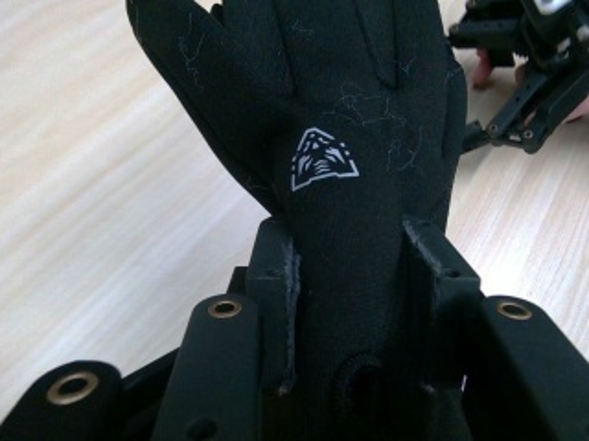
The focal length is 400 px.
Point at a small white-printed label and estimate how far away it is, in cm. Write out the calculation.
Pixel: (324, 160)
Opposite edges: (293, 161), (349, 149)
Size in pixels = √((349 − 293)² + (161 − 149)²) = 57 px
Physical size ≈ 1.3 cm
Distance = focal length × physical size / size in pixels = 400 × 1.3 / 57 = 9.1 cm
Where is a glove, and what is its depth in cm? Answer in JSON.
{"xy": [319, 87], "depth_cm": 10.7}
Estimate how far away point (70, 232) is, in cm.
24.2
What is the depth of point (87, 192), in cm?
25.5
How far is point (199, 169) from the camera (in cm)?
27.3
